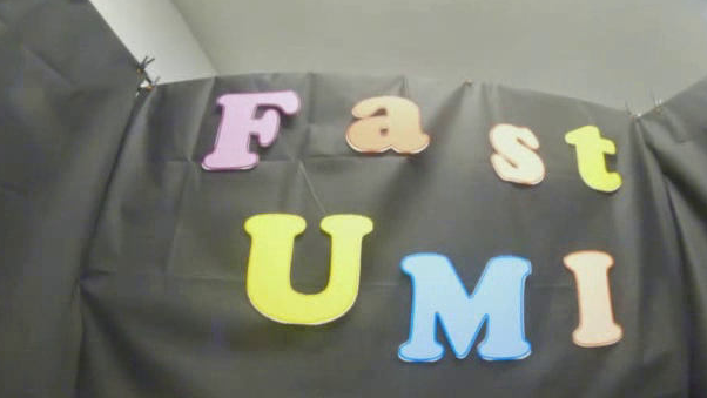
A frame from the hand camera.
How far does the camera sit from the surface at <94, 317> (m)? 0.827m from the camera.
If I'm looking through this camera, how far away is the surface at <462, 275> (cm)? 97.5cm, roughly.
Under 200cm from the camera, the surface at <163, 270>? Yes.
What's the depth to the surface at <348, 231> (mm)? Looks like 1037mm.
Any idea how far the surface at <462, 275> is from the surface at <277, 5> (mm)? Estimated: 2388mm.
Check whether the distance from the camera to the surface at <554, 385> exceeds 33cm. Yes.
